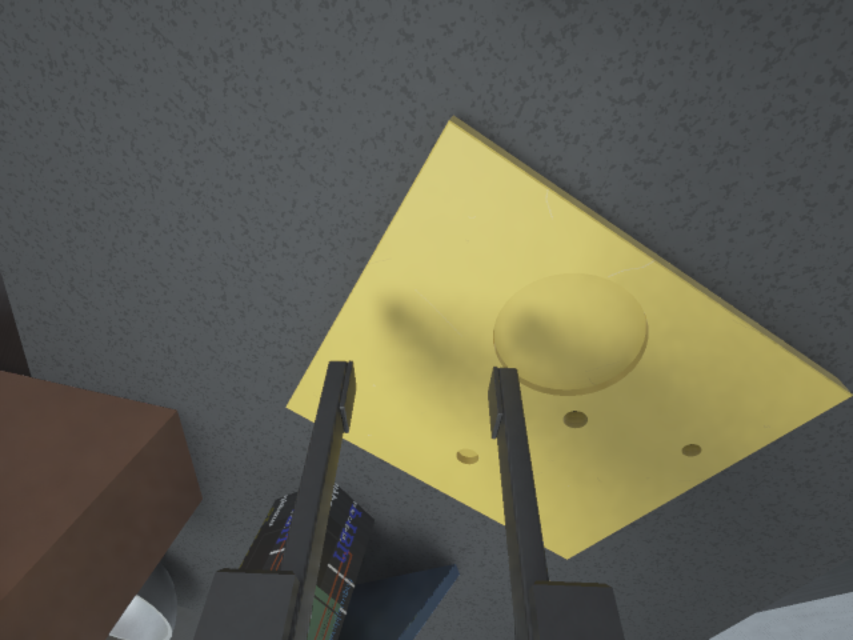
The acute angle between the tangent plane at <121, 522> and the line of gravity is 0°.
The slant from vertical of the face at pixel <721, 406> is 90°.
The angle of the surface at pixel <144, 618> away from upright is 32°.
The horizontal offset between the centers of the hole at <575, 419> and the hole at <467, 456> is 53 millimetres.
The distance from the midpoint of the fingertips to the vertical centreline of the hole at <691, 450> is 115 millimetres.
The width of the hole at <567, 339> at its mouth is 54 millimetres.
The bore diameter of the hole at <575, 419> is 10 millimetres.
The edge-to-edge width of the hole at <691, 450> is 7 millimetres.
